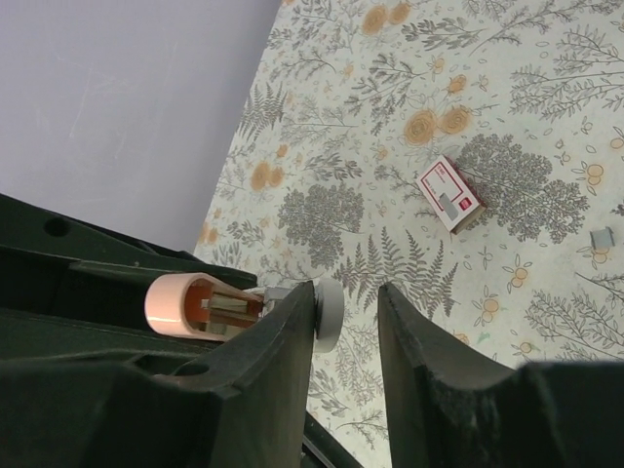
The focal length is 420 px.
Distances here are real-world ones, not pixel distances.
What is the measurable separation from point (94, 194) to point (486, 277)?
59.1 cm

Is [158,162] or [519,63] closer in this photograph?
[519,63]

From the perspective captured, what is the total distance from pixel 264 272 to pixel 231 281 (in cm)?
42.2

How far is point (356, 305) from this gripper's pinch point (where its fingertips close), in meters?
0.309

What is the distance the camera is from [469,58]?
1.336ft

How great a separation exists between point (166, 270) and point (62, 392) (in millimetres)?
137

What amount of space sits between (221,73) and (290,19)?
0.152 metres

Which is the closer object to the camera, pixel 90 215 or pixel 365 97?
pixel 365 97

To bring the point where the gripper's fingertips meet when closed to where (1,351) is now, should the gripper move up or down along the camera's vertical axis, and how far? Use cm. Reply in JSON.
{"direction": "down", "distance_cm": 2.2}

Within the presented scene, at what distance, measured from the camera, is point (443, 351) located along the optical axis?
82mm

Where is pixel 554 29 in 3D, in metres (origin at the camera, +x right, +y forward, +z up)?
(0.210, 0.349, 0.178)

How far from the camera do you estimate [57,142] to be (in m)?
0.628

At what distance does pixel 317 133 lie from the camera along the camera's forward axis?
560 millimetres

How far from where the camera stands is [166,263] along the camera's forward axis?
0.168 m

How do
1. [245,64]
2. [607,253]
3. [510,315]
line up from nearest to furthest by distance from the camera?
[607,253], [510,315], [245,64]

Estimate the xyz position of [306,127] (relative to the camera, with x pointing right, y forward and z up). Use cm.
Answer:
(-0.6, 57.9, 14.5)

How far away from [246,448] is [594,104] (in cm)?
36.7

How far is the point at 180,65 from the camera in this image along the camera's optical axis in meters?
0.696

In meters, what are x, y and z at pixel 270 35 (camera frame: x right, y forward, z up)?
(-0.067, 0.705, 0.327)

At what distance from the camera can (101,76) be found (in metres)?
0.637

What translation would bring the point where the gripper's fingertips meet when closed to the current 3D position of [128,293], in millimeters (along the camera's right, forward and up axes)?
(-100, 62, -9)

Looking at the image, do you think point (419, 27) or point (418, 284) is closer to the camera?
point (418, 284)

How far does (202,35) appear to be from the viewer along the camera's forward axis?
2.299 ft

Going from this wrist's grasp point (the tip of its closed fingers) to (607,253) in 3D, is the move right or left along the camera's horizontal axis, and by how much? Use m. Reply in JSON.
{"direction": "right", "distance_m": 0.202}

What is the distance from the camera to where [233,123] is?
77.7 centimetres

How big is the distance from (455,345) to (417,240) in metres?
0.333

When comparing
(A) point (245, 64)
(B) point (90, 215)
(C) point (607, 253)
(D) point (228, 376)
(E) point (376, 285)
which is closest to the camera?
(D) point (228, 376)
